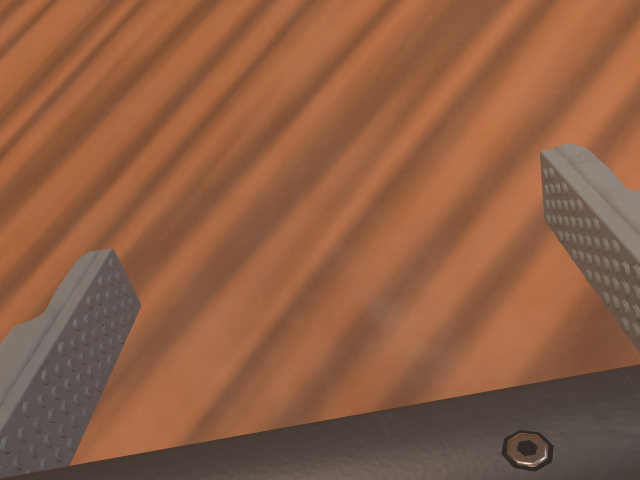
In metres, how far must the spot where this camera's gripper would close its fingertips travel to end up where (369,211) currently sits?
0.086

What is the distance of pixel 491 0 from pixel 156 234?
0.183 metres

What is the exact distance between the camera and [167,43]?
307 mm

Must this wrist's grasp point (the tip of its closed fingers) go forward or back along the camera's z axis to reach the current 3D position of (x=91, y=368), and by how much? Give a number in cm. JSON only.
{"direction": "back", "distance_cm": 2.2}

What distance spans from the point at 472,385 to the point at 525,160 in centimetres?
8.9

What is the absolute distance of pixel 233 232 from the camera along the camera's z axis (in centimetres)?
25.0

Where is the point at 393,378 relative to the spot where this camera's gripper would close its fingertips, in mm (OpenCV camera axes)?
(25, 51, 54)

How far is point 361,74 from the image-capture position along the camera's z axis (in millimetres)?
264

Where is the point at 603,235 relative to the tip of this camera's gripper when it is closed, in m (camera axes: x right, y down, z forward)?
(0.052, 0.001, -0.042)

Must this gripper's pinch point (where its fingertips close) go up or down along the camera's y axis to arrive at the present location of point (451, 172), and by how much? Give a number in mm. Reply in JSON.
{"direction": "up", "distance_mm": 25}

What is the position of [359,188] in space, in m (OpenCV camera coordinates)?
(0.016, -0.021, 0.241)

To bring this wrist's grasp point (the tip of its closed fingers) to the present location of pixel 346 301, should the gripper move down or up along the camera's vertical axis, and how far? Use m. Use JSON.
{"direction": "down", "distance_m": 0.025}

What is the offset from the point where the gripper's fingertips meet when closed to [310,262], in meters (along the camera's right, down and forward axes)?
(-0.005, 0.011, 0.081)

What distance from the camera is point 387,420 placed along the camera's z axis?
0.064 meters

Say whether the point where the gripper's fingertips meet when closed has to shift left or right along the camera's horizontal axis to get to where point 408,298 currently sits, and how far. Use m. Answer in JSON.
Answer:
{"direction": "right", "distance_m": 0.032}

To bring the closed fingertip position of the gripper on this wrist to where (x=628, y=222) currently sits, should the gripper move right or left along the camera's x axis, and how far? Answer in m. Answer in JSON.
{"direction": "right", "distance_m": 0.055}

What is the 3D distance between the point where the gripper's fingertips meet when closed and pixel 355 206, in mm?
87

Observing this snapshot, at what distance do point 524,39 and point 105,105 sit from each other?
8.12 inches

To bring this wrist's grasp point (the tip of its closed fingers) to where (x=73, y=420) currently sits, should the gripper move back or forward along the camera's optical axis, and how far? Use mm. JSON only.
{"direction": "back", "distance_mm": 32}

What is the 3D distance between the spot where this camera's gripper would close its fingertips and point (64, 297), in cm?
6.5
